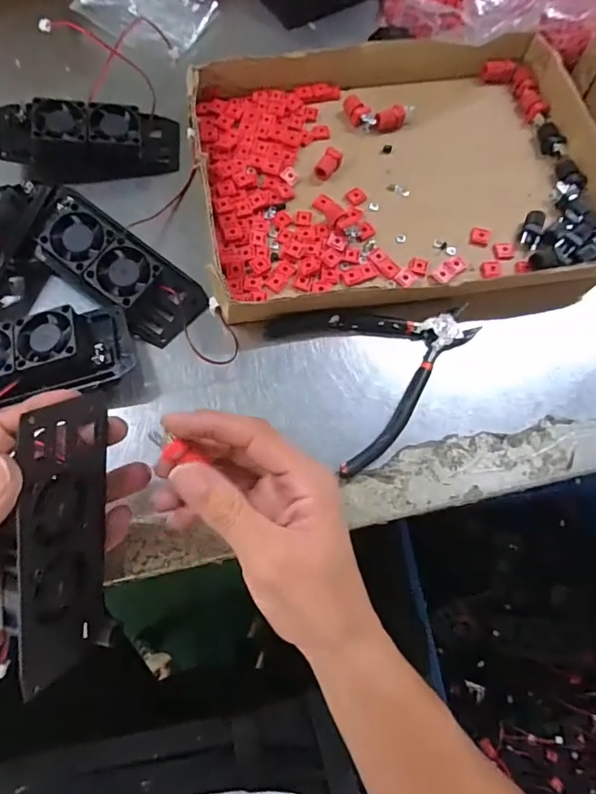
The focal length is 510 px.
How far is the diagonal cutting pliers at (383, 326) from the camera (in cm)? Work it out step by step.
Edges: (263, 330), (480, 330)
Real size across the line of sight ≈ 15.1 cm
Size in pixels = 480 - 263 = 217 px
Depth = focal length · real size / size in pixels = 510 · 15.1 / 217 = 35.5 cm
